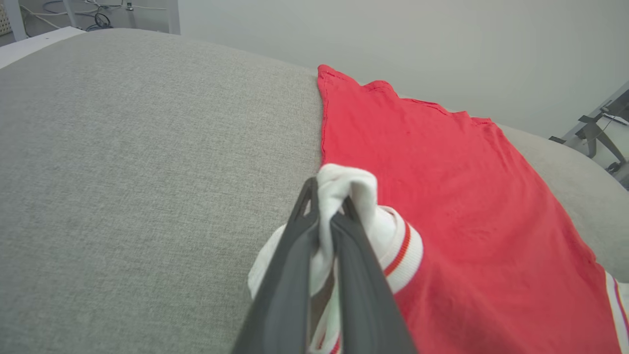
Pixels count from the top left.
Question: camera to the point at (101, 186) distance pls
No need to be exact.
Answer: 7 inches

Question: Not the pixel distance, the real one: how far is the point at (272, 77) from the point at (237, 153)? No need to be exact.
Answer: 6 inches

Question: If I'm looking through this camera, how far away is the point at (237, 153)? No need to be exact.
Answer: 9 inches

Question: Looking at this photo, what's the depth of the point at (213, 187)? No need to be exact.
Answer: 7 inches

